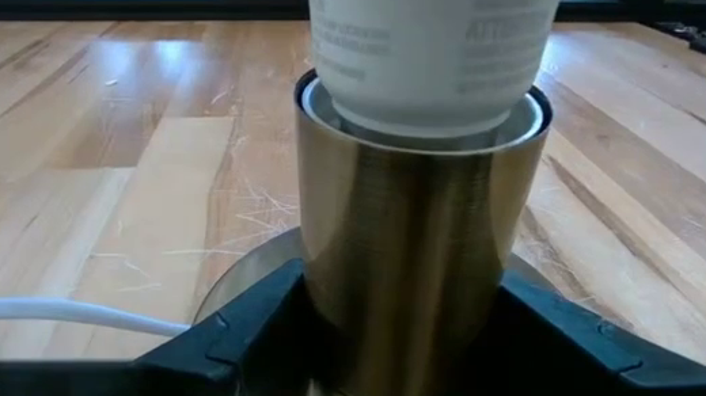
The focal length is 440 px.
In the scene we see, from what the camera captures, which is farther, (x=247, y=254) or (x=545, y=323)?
(x=247, y=254)

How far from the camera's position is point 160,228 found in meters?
0.162

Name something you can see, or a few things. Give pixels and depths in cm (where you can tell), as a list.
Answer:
- thin white cord [37,315]
- brass-grey socket tube [402,267]: 7.0 cm

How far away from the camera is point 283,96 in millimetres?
276

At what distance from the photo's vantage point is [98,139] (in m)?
0.216

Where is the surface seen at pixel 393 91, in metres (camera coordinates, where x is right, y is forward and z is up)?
(0.005, 0.056, 0.014)

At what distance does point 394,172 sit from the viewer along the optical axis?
0.198 ft

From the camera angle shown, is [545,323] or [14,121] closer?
[545,323]

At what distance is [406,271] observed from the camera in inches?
2.78

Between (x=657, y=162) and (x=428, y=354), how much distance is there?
199 millimetres

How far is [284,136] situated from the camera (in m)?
0.232

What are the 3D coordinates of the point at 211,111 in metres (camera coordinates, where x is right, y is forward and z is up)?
(-0.082, 0.250, 0.049)

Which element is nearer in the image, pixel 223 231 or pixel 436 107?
pixel 436 107

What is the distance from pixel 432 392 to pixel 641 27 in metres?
0.515

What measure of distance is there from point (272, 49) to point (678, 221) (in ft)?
0.972

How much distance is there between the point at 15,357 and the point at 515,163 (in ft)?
0.444

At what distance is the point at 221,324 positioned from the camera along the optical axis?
2.75 inches

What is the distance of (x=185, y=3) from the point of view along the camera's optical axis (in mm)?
427
